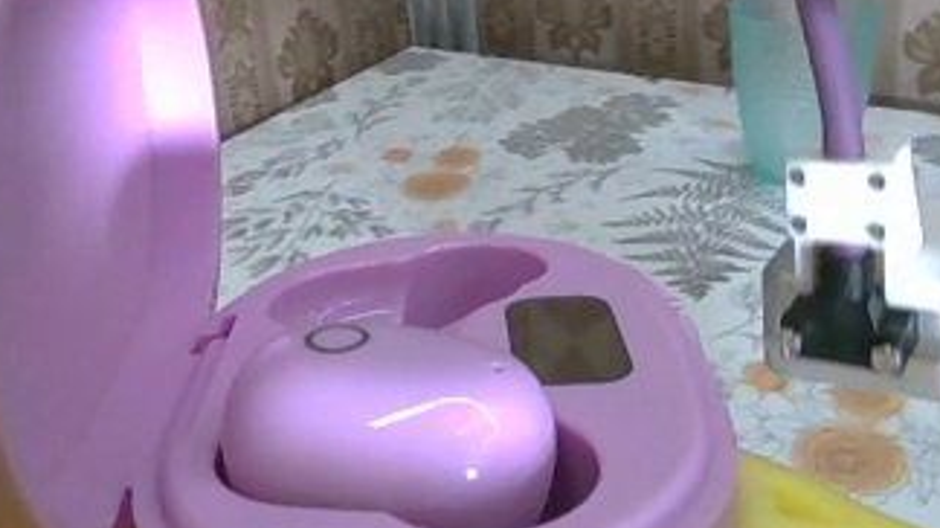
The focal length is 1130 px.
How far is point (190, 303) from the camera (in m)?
0.100
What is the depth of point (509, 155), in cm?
69.6
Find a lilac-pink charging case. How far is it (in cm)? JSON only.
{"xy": [44, 355], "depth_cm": 7.7}
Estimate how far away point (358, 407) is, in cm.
6.7
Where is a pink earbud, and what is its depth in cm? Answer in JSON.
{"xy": [425, 427], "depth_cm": 6.6}
